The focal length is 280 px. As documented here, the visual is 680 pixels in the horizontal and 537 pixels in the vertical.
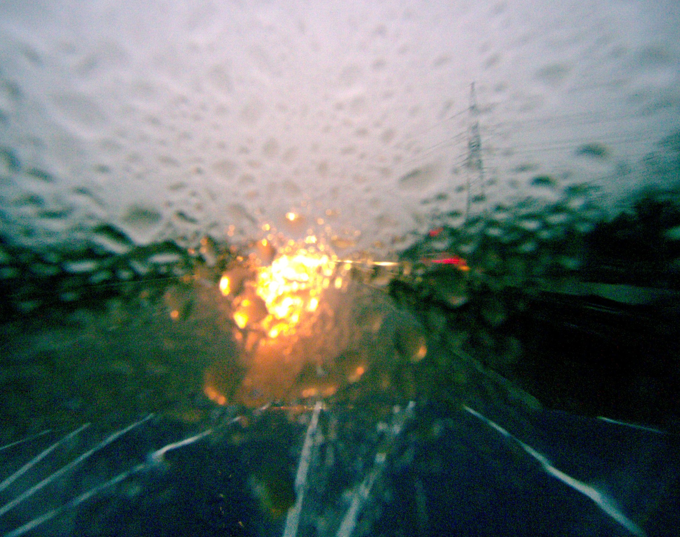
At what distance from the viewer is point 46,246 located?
27113 mm

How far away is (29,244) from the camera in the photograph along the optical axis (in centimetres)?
2603

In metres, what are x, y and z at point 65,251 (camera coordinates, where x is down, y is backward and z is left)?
(-1.82, -27.45, 29.43)

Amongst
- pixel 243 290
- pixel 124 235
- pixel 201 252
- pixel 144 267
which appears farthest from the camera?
pixel 201 252

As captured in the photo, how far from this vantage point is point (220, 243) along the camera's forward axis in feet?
151

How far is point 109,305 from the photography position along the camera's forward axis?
11.5 meters

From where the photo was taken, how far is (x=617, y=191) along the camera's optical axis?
1609 inches

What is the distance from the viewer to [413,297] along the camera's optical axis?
10369 mm

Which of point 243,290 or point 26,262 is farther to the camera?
point 26,262

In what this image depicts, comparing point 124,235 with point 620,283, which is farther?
point 124,235

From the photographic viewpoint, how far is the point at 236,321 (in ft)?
25.0

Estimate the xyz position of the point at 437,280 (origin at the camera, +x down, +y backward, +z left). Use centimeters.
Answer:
(43, -1056, -352)

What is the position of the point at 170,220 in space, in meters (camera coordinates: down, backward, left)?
(-6.73, -36.79, 23.67)

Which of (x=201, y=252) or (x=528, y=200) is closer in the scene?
(x=201, y=252)

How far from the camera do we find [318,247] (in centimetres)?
440

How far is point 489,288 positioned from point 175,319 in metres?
8.91

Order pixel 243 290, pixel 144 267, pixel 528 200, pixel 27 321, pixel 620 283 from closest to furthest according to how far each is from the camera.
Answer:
1. pixel 620 283
2. pixel 27 321
3. pixel 243 290
4. pixel 144 267
5. pixel 528 200

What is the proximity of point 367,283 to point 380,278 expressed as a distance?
1.36 m

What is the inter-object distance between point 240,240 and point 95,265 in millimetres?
30170

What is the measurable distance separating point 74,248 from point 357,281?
30484 millimetres

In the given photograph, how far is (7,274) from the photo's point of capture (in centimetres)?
2309

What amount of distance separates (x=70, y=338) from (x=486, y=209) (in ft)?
219

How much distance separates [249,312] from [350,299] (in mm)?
3808
